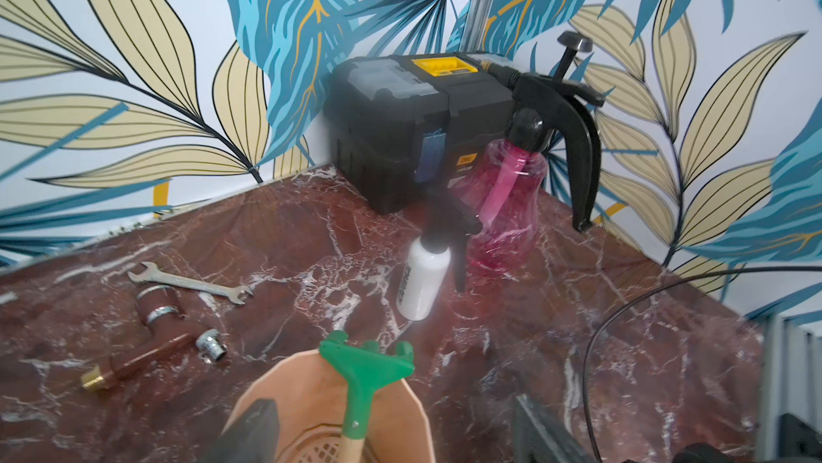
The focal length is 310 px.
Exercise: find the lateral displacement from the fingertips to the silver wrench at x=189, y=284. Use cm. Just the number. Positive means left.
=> 25.2
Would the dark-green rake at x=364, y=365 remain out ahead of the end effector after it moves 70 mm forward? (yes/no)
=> Yes.
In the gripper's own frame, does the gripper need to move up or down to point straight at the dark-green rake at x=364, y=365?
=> down
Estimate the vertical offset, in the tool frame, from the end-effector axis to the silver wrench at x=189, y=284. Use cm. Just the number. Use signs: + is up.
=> -14.0
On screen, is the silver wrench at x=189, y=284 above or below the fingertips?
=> Above.
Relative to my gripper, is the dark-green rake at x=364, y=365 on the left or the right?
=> left
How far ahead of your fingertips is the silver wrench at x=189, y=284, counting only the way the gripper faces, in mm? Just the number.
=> 257
